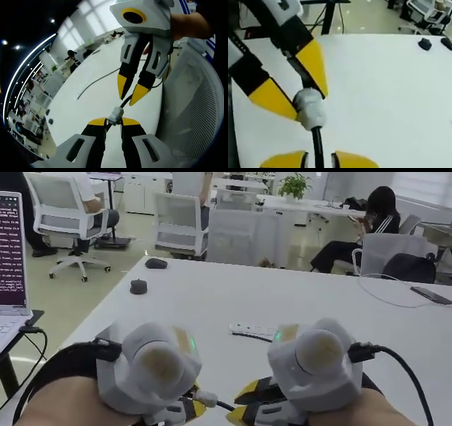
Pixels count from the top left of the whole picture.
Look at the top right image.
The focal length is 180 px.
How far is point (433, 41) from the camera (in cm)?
81.3
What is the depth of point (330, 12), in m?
0.706
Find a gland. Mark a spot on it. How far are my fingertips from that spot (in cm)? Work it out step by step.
Where the fingertips would meet: pixel (328, 156), depth ~ 12.5 cm
Gland: pixel (310, 108), depth ~ 12.4 cm
Ahead = object depth - fingertip depth = 12.4 - 12.5 = -0.1 cm
Right of the fingertips ~ -1.3 cm
Down from the fingertips ~ -3.8 cm
Straight-line distance = sqrt(ahead**2 + right**2 + down**2) = sqrt((-0.1)**2 + (-1.3)**2 + (-3.8)**2) = 4.0 cm
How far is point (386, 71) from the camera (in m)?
0.526
